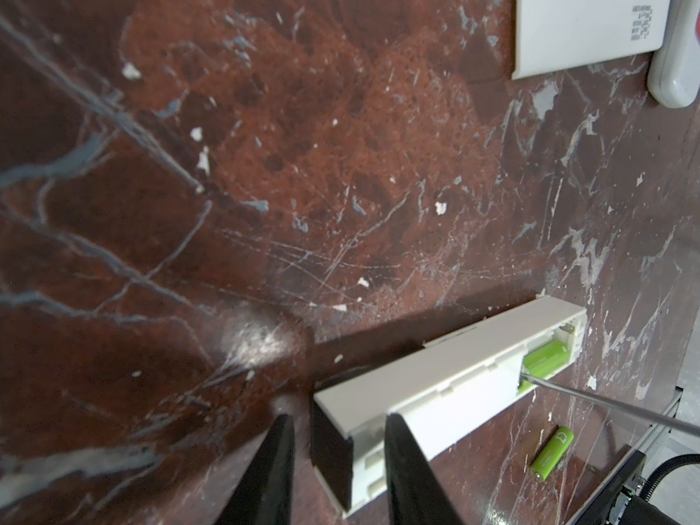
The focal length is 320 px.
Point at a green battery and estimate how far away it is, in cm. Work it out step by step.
Position in the image: (547, 459)
Opposite edges: (535, 476), (569, 429)
Size in the image = √((569 − 535)² + (476 − 429)²) = 58 px
Physical size ≈ 4.4 cm
Depth = focal length × physical size ÷ size in the image = 320 × 4.4 ÷ 58 = 24.3 cm
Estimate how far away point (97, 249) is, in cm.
6.8
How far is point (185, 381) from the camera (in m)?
0.084
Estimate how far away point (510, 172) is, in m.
0.145
